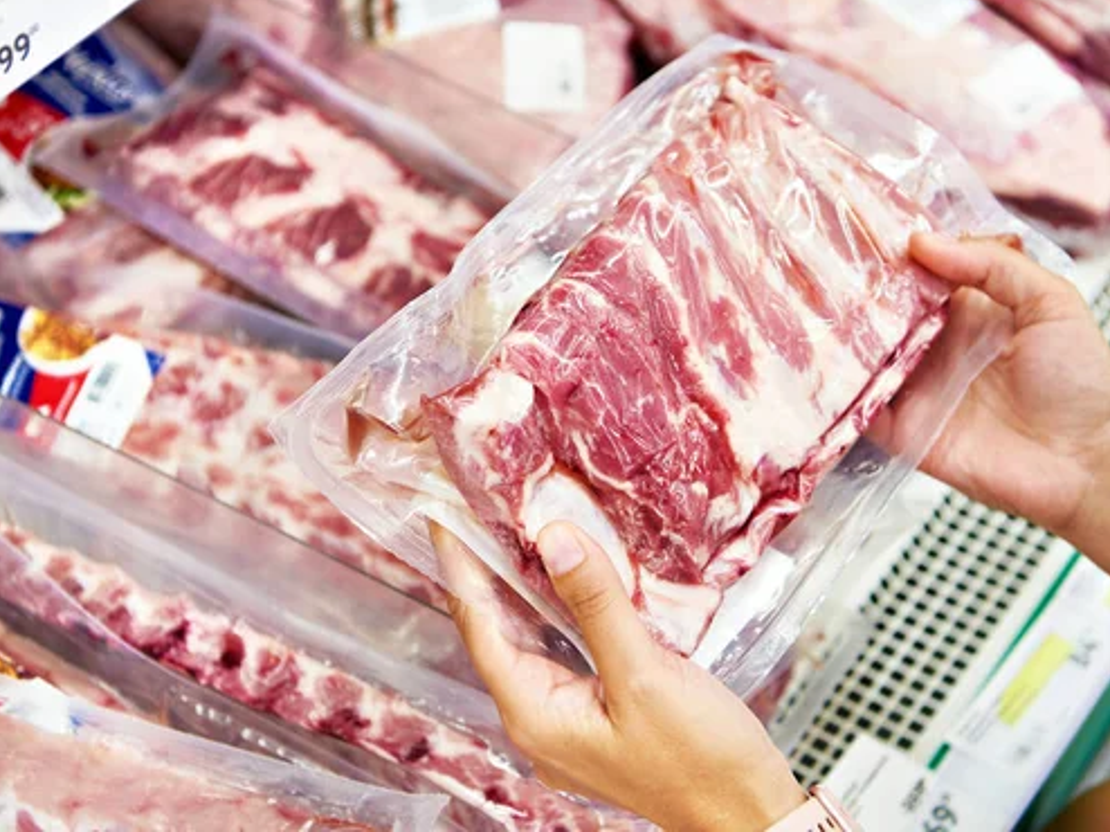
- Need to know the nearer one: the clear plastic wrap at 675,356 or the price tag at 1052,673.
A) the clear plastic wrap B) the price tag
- A)
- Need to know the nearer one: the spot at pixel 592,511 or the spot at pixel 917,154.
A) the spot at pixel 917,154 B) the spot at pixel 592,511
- B)
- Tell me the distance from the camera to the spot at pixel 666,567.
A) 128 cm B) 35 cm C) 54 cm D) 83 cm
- D)
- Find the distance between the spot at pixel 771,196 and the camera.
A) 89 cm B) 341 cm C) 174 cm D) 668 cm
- A)
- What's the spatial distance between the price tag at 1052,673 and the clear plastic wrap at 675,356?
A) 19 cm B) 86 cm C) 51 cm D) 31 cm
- D)
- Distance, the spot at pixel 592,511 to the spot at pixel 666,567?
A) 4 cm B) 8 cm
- A)
